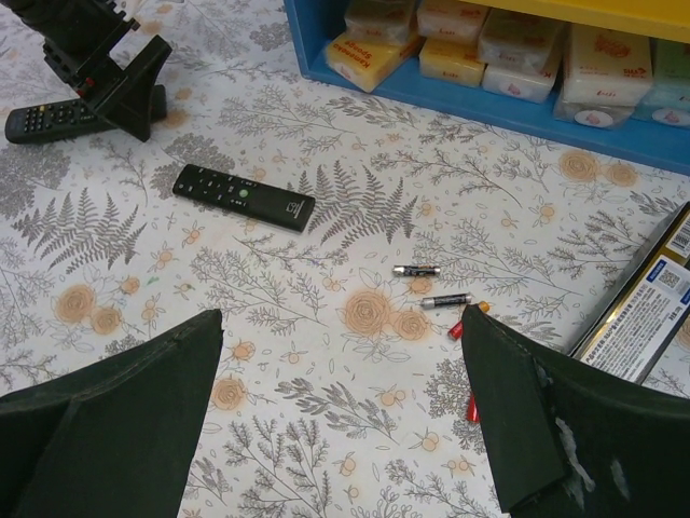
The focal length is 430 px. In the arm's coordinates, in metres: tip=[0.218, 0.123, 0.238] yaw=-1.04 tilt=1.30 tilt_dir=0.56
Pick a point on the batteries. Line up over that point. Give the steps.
Batteries: pixel (445, 301)
Going straight down, the gripper lands at: (371, 397)
Error right in the image: about 0.068 m
Error up in the image: about 0.081 m
Image right, in the arm's axes = (cos(yaw), sin(yaw)) = (cos(-1.04), sin(-1.04)) = (0.506, -0.862)
Image up, in the arm's axes = (-sin(yaw), cos(yaw)) = (0.862, 0.506)
Move = error right * image right + error up * image up = 0.068 * (0.506, -0.862) + 0.081 * (0.862, 0.506) = (0.104, -0.018) m
New position = tip + move = (0.218, 0.123) + (0.104, -0.018) = (0.322, 0.105) m
Length of the move = sqrt(0.104^2 + (-0.018)^2) = 0.106 m
Already lined up (within 0.02 m)? 0.106 >= 0.02, so no
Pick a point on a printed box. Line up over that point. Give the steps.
Printed box: pixel (647, 309)
Going straight down, the gripper lands at: (371, 397)
Error right in the image: about 0.217 m
Error up in the image: about 0.059 m
Image right, in the arm's axes = (cos(yaw), sin(yaw)) = (cos(-1.04), sin(-1.04)) = (0.506, -0.862)
Image up, in the arm's axes = (-sin(yaw), cos(yaw)) = (0.862, 0.506)
Move = error right * image right + error up * image up = 0.217 * (0.506, -0.862) + 0.059 * (0.862, 0.506) = (0.161, -0.157) m
New position = tip + move = (0.218, 0.123) + (0.161, -0.157) = (0.379, -0.034) m
Length of the move = sqrt(0.161^2 + (-0.157)^2) = 0.225 m
Already lined up (within 0.02 m)? 0.225 >= 0.02, so no
